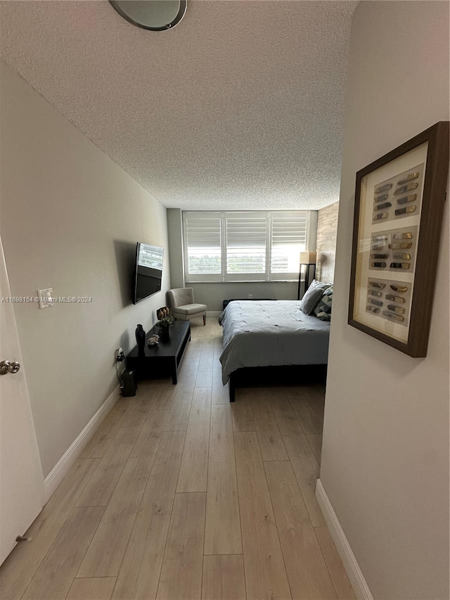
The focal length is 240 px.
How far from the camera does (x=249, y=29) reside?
1.05 meters

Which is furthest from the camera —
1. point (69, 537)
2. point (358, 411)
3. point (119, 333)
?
point (119, 333)

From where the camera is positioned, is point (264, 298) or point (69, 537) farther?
point (264, 298)

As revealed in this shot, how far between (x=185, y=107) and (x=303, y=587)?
8.96ft

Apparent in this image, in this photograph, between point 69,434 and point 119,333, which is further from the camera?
point 119,333

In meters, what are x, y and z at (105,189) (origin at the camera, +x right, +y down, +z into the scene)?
(-1.17, -1.08, 2.32)

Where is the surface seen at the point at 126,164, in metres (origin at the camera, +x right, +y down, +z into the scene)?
(-1.08, -1.49, 2.61)

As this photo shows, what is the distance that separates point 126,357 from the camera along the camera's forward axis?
2713 mm

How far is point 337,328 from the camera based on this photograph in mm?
1222

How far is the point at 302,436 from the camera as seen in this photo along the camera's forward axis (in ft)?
6.49

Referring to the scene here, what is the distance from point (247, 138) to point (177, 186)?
1728 mm

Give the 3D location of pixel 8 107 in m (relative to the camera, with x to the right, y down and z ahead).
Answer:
(-1.13, -1.00, 1.25)

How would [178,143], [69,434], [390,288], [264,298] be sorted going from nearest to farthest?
[390,288] < [69,434] < [178,143] < [264,298]

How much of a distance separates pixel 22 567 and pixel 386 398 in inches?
73.2

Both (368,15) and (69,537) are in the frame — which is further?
(69,537)

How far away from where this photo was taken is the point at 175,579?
1.11 metres

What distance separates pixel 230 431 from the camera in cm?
204

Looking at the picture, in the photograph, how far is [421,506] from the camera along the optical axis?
28.4 inches

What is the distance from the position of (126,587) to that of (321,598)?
870 mm

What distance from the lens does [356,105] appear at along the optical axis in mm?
1006

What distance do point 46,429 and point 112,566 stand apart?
824mm

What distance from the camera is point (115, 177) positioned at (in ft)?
8.42

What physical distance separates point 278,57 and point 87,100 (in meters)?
1.21
